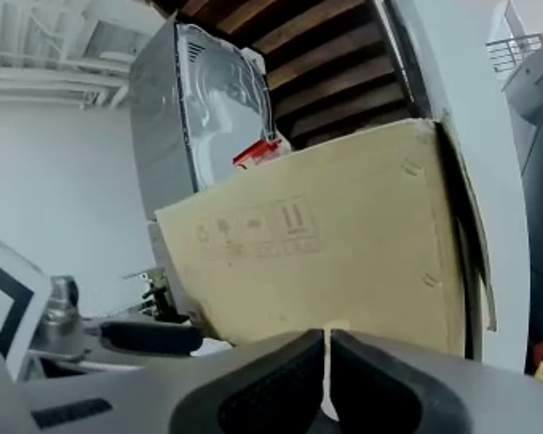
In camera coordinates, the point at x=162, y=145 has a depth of 96.6 cm.
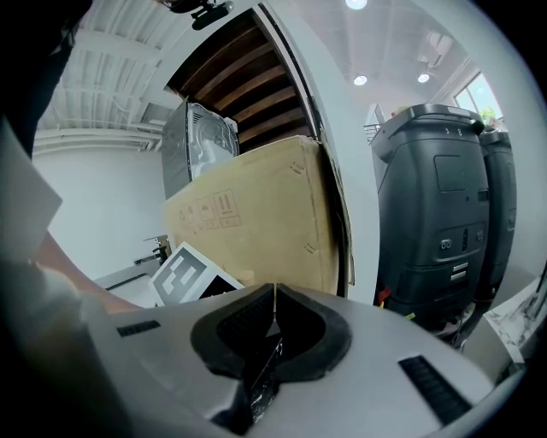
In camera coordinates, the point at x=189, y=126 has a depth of 67.8 cm.
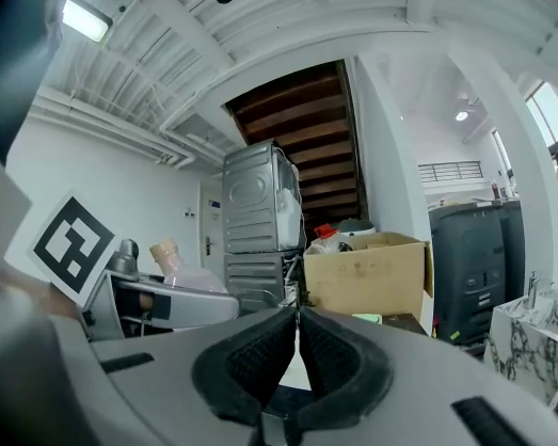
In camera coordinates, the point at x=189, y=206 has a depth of 251.0 cm.
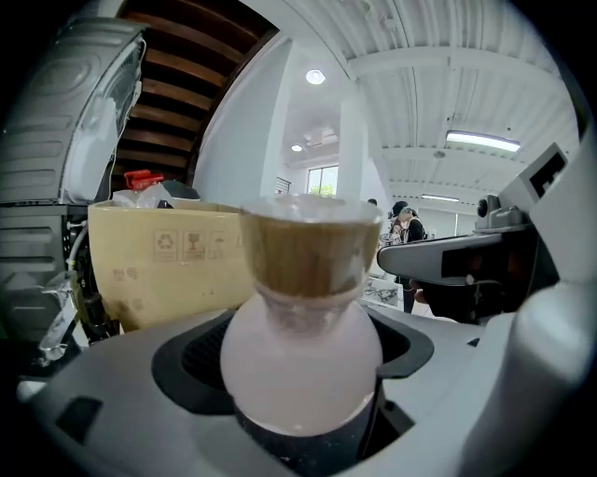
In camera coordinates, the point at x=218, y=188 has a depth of 100.0 cm.
